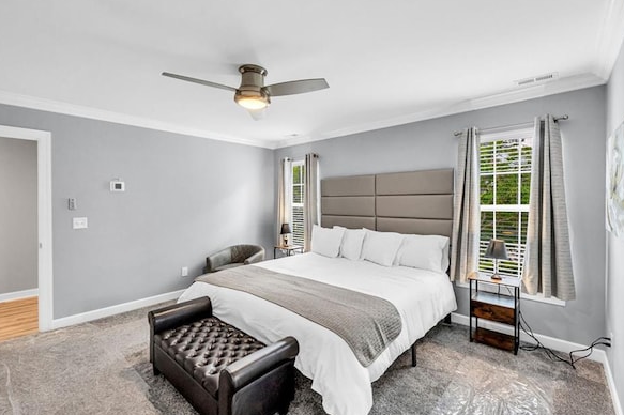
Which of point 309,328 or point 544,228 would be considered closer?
point 309,328

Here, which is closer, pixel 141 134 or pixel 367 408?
pixel 367 408

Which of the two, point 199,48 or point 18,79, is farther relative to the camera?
point 18,79

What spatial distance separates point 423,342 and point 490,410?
1.03 m

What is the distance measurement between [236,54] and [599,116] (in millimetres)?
3310

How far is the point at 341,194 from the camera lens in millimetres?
4754

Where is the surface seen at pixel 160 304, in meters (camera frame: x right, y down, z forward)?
(-2.20, 1.40, 4.32)

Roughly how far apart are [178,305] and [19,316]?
3.02 metres

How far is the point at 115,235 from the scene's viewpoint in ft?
13.0

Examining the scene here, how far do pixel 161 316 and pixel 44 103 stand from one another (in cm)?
287

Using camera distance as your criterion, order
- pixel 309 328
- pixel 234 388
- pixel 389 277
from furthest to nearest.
pixel 389 277
pixel 309 328
pixel 234 388

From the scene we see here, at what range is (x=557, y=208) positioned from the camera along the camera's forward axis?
2.84 m

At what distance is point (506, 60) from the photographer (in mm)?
2453

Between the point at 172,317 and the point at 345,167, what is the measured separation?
3.27m

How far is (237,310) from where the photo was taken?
2579 mm

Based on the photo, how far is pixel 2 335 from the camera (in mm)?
3384

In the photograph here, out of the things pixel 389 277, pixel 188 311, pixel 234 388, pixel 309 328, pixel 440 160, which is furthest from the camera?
pixel 440 160

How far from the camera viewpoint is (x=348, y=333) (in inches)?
79.2

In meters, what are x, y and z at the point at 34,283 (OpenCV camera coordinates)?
(-4.45, 1.22, 4.78)

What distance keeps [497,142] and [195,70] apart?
129 inches

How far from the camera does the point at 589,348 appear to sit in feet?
9.20

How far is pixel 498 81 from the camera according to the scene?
2889 millimetres

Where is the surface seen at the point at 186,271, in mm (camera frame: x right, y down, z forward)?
(-1971, 1000, 4679)
